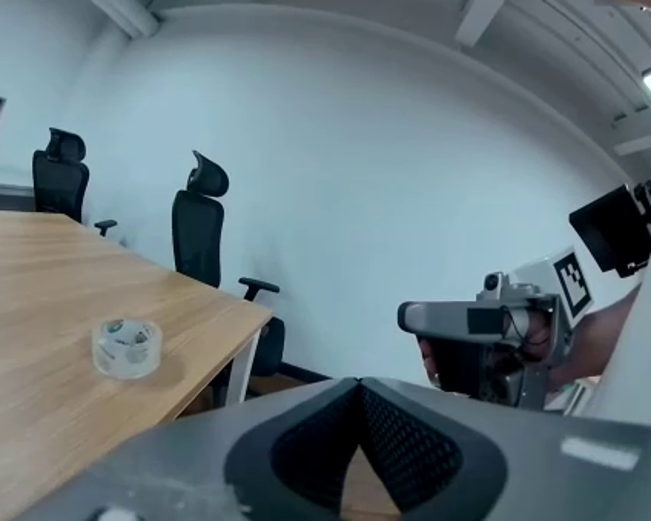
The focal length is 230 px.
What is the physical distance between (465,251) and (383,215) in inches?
24.12

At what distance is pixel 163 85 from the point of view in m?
1.43

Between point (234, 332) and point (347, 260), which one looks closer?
point (234, 332)

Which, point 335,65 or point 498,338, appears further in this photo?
point 335,65

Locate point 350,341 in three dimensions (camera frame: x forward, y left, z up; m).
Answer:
(1.529, -0.167, -0.558)

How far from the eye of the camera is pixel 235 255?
5.036 ft

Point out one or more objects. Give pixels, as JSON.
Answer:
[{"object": "tape", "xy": [129, 346]}]

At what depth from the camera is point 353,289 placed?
1.48 metres

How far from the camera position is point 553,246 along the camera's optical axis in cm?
128.7

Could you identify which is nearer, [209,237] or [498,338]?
[498,338]

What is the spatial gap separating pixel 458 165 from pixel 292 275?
1.32 metres

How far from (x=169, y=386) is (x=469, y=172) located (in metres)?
1.74

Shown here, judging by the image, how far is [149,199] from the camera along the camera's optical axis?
5.061 ft

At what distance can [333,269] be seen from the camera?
147.9 cm

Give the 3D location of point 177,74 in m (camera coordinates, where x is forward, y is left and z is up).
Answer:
(1.414, 1.223, 1.470)

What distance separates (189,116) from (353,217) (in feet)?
4.71

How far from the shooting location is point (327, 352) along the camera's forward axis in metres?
1.55

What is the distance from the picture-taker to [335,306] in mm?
1508
